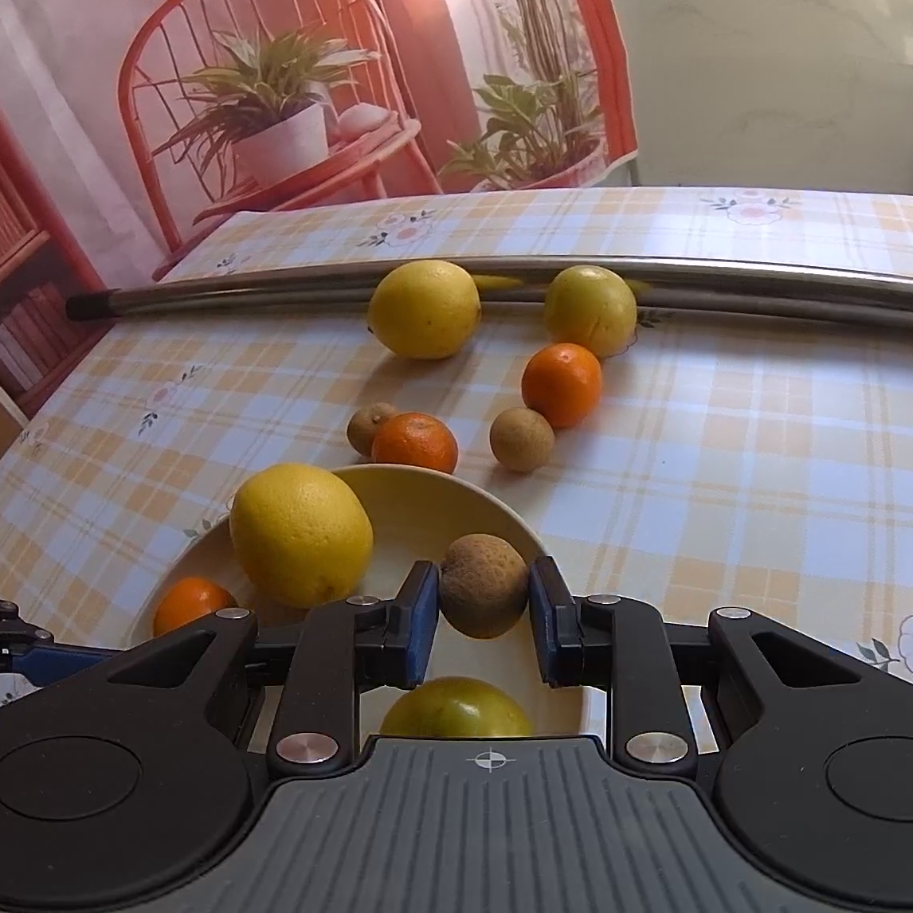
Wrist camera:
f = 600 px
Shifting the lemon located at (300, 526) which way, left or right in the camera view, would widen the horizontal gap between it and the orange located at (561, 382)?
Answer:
Left.
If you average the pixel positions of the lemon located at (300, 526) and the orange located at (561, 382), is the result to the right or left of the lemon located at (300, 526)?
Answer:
Right.
